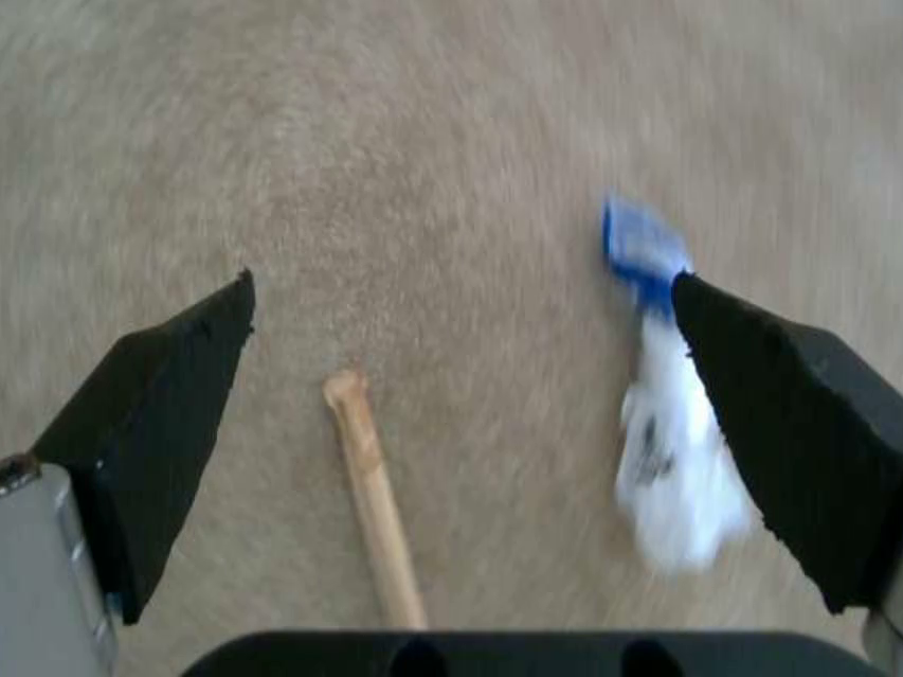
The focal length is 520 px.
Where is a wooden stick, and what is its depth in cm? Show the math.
Location: (376, 496)
Opposite edges: (353, 506), (394, 496)
Apparent size = √((394 − 353)² + (506 − 496)²) = 42 px
Real size ≈ 2.3 cm
Distance from the camera = focal length × real size ÷ apparent size = 520 × 2.3 ÷ 42 = 28.5 cm
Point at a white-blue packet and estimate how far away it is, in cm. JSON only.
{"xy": [669, 444], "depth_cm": 29.4}
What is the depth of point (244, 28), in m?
0.39
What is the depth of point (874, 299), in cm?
48.9
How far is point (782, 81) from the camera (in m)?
0.60
